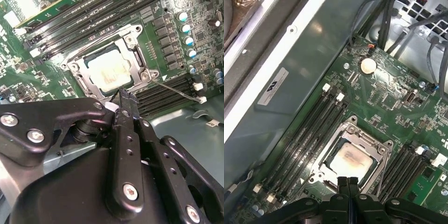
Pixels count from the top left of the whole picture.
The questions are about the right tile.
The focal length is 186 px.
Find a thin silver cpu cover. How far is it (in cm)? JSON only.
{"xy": [367, 140], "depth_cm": 23.1}
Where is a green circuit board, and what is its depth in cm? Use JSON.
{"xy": [393, 100], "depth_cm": 23.9}
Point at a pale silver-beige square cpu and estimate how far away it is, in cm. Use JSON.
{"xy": [349, 161], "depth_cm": 22.8}
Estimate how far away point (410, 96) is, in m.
0.226
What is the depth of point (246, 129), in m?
0.133
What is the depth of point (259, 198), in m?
0.235
